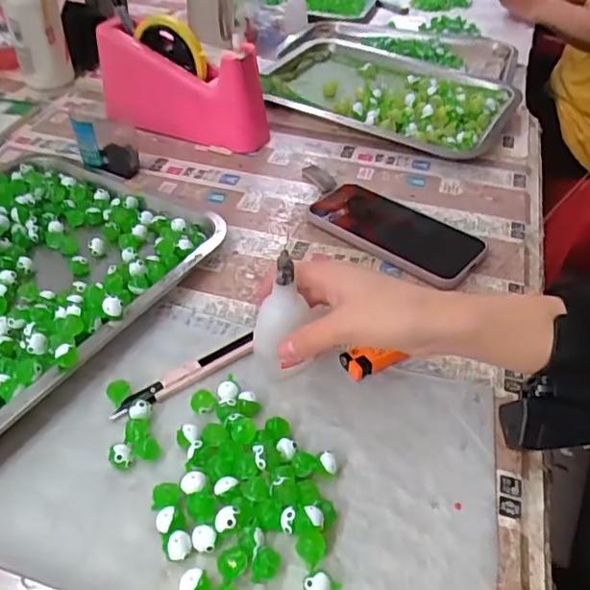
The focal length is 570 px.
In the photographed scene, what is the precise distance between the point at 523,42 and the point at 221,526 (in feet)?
3.611

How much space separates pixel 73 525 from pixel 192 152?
0.448 metres

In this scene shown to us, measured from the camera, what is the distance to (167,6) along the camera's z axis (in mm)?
1126

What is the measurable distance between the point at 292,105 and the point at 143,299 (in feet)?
1.225

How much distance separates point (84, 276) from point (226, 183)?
7.61 inches

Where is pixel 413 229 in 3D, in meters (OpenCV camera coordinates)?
(0.109, -0.060, 0.521)

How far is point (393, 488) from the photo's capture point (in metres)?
0.346

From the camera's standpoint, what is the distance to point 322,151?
2.194 feet

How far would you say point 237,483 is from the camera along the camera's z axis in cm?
33.3

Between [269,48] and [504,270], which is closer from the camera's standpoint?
[504,270]

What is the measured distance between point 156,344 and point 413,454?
20.5cm

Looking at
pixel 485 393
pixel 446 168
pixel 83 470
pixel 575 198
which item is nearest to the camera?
pixel 83 470

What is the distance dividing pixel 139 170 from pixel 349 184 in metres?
0.229

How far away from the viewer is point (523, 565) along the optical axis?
0.314m

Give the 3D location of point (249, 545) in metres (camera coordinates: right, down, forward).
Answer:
(-0.024, 0.134, 0.305)

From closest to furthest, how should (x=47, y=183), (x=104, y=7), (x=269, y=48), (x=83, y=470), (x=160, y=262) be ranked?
(x=83, y=470), (x=160, y=262), (x=47, y=183), (x=104, y=7), (x=269, y=48)

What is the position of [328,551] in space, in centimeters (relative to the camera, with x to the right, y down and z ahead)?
(1.8, 14.1, 31.4)

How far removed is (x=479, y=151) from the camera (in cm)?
65.4

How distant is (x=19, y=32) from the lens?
2.369ft

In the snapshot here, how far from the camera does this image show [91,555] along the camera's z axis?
0.314 meters

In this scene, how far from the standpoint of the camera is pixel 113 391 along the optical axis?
387 millimetres

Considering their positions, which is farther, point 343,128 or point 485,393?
point 343,128
